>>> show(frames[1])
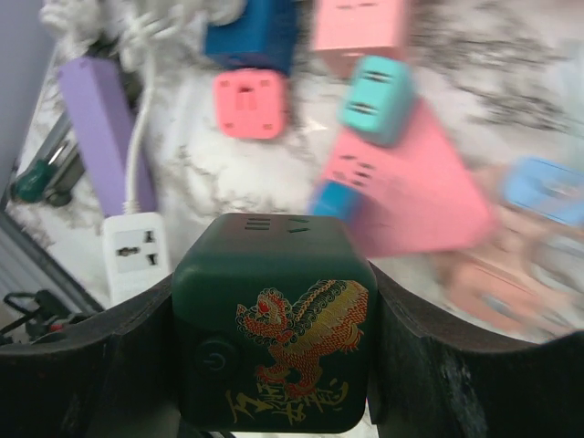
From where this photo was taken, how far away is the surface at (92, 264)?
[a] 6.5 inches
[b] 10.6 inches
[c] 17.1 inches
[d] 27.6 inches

[c] 17.1 inches

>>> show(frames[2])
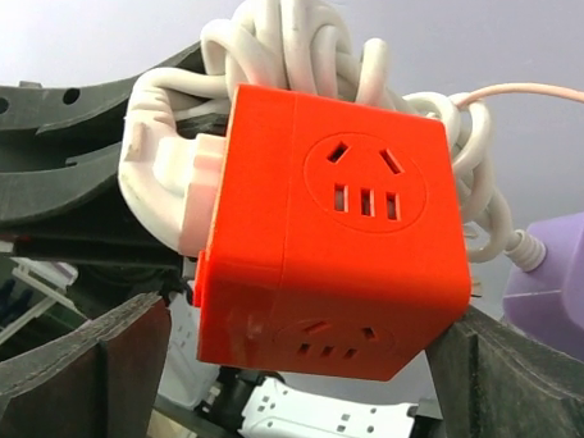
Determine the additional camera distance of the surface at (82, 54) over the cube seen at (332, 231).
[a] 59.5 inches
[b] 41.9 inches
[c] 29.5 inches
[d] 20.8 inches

[d] 20.8 inches

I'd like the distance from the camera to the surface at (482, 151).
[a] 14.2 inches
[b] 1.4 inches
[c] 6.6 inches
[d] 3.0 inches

[c] 6.6 inches

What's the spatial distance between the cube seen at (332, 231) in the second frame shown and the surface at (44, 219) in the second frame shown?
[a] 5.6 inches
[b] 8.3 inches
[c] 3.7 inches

[a] 5.6 inches

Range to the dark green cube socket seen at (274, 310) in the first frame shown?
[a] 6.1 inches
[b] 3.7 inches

[b] 3.7 inches

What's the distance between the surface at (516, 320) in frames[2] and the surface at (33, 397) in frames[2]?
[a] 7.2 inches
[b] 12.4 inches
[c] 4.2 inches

[a] 7.2 inches

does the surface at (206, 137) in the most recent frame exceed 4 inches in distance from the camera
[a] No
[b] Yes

[b] Yes

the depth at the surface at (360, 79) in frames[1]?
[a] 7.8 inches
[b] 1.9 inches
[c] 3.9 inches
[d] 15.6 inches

[a] 7.8 inches

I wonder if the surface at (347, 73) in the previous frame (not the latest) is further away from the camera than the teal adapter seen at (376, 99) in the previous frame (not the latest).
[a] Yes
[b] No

[a] Yes

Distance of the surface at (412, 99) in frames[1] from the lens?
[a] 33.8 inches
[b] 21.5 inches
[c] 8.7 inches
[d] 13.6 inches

[c] 8.7 inches

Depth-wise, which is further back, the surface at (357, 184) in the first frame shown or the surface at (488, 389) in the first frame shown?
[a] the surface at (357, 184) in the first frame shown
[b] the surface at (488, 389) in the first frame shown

[a] the surface at (357, 184) in the first frame shown

